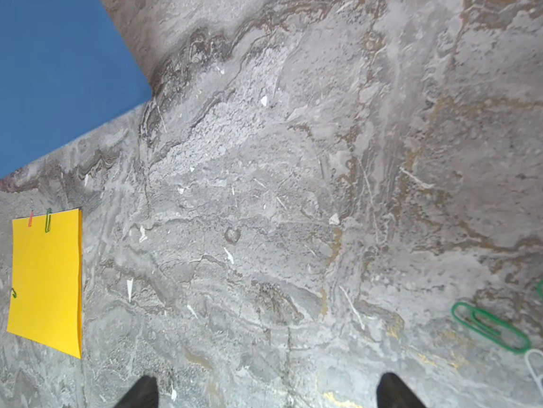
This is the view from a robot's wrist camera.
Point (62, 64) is 7 cm above the tabletop.
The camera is 16 cm above the tabletop.
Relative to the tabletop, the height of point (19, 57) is 9 cm.
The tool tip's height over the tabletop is 9 cm.
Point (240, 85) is 0 cm above the tabletop.
